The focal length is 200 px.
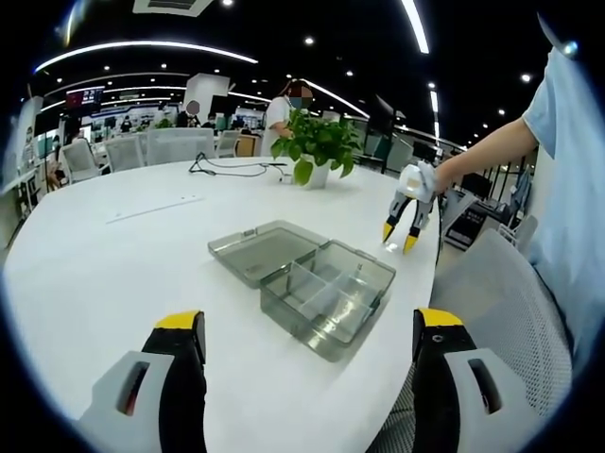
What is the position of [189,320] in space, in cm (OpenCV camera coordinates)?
(-6.0, 4.9, 8.0)

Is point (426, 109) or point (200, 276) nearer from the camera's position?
point (200, 276)

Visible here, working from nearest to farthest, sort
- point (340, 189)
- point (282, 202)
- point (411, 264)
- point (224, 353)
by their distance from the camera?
1. point (224, 353)
2. point (411, 264)
3. point (282, 202)
4. point (340, 189)

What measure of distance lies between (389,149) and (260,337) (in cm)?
216.1

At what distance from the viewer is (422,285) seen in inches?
12.42

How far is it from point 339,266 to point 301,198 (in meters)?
0.35

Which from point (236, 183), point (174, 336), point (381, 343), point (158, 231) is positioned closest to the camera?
point (174, 336)

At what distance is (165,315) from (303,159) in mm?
633

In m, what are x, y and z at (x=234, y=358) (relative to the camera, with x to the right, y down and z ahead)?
(-0.071, 0.131, 0.155)

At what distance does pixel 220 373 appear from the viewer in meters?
0.14

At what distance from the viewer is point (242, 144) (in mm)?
4089

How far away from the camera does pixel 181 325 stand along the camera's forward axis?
7.5cm

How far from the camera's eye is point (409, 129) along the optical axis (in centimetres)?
470.6

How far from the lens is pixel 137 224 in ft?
1.01

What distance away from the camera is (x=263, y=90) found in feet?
15.21

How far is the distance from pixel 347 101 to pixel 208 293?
5.92 m

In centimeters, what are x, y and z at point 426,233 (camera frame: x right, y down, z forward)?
(38.7, 2.7, 56.5)

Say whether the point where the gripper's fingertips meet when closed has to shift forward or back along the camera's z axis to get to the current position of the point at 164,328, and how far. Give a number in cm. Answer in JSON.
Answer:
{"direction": "back", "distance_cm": 4.8}

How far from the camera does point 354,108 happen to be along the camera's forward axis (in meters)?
4.89

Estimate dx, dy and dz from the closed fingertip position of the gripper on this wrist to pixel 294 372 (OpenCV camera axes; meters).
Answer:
(-0.016, 0.084, 0.039)

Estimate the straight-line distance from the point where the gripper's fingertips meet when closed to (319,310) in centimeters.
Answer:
13.0

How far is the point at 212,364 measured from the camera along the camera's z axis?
0.14m

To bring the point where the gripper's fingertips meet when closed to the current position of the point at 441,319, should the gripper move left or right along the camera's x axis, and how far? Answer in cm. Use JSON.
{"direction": "right", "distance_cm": 6.9}

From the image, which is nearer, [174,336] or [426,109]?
[174,336]

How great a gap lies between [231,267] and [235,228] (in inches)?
6.35

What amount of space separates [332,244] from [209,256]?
198 millimetres

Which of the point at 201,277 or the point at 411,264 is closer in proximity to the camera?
the point at 201,277
